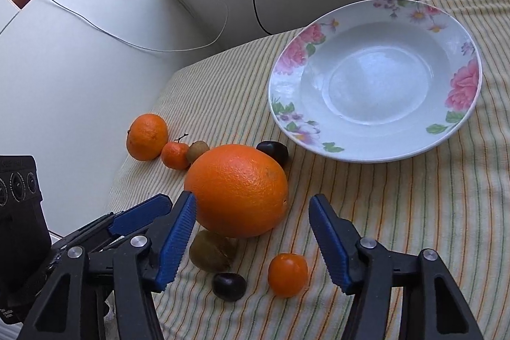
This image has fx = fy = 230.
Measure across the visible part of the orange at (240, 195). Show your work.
Physical span ≈ 6.2 cm
Edge pixels: (220, 145), (256, 235)
Span in pixels = √((256 - 220)² + (235 - 145)²) = 97 px
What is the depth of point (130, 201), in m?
0.305
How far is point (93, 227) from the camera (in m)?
0.147
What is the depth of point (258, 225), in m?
0.130
